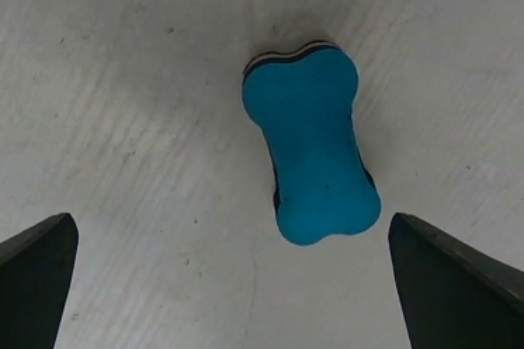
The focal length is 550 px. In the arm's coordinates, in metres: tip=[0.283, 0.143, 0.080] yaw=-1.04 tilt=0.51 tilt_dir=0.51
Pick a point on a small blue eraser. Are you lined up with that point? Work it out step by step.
Small blue eraser: at (297, 94)
Going straight down, the gripper lands at: (230, 139)
Offset right in the picture ≈ 0.024 m
Offset up in the picture ≈ 0.024 m
Picture right, in the arm's axes = (cos(yaw), sin(yaw)) = (cos(-1.04), sin(-1.04)) = (0.506, -0.862)
Picture up, in the arm's axes = (-sin(yaw), cos(yaw)) = (0.862, 0.506)
Move = offset right · picture right + offset up · picture up = 0.024 · (0.506, -0.862) + 0.024 · (0.862, 0.506) = (0.033, -0.009) m
New position = tip + move = (0.283, 0.143) + (0.033, -0.009) = (0.316, 0.134) m
Distance to move = √(0.033² + (-0.009)²) = 0.034 m
Lined up (within 0.02 m)? 0.034 ≥ 0.02, so no
